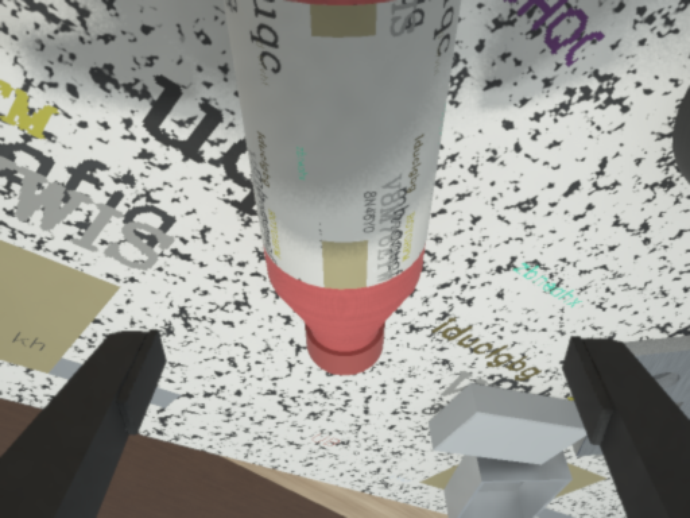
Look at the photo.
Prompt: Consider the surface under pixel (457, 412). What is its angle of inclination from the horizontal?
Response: About 90 deg

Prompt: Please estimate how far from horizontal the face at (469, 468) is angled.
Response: About 90 deg

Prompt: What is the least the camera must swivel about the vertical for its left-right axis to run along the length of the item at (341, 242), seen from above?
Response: About 90 deg

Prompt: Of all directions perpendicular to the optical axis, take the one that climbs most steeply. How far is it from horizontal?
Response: About 48 deg

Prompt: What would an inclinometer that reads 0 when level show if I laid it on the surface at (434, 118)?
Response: About 54 deg

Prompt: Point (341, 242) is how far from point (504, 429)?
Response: About 21 cm

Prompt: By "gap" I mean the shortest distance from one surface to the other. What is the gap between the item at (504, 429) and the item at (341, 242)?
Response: About 10 cm

